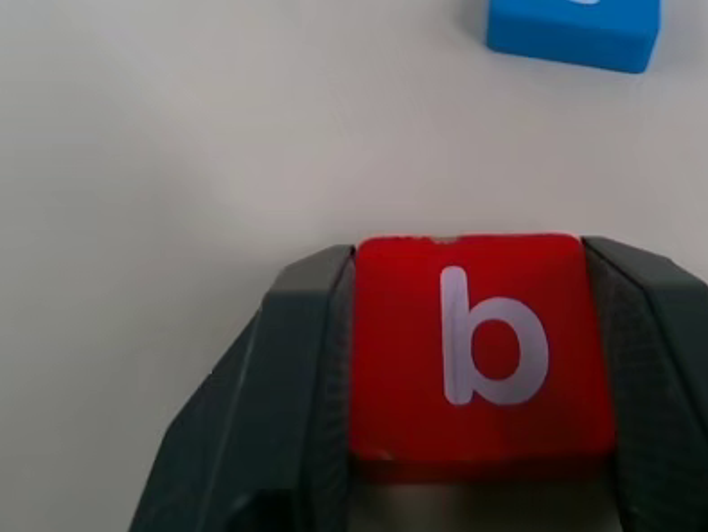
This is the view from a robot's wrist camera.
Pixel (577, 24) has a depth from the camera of 12.4 centimetres.
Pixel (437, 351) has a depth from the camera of 9.0 centimetres.
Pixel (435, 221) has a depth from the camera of 11.6 centimetres.
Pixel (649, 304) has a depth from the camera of 7.3 centimetres.
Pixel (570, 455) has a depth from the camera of 8.2 centimetres.
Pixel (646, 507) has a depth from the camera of 7.2 centimetres.
